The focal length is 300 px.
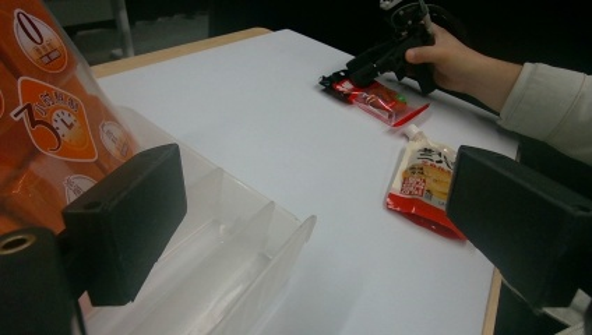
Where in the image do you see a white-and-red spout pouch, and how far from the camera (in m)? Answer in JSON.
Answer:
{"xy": [422, 182], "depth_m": 0.334}

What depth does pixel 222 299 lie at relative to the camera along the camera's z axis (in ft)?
0.716

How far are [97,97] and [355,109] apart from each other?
33.7cm

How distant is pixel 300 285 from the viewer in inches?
9.31

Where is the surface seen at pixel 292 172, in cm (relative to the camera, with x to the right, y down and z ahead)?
(-0.4, 0.5, 33.3)

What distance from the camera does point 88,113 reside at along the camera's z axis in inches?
8.65

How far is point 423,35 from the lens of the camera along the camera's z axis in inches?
17.56

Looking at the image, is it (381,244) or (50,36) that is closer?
(50,36)

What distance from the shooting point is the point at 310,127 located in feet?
1.327

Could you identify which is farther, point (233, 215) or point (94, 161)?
point (233, 215)

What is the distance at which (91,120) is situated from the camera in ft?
0.720

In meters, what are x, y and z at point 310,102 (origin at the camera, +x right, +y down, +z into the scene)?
(0.022, -0.098, 0.456)

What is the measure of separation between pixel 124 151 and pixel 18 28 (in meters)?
0.100

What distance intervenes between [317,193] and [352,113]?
7.26 inches

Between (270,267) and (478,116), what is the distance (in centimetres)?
51.5

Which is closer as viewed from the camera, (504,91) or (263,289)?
(263,289)

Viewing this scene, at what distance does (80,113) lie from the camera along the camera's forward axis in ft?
0.692

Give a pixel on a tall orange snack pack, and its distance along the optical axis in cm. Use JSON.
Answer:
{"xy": [48, 119], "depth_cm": 18.1}

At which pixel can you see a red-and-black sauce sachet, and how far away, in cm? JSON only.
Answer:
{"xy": [377, 101], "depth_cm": 44.8}

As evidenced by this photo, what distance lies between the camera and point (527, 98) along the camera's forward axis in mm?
415

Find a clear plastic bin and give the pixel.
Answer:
(215, 257)
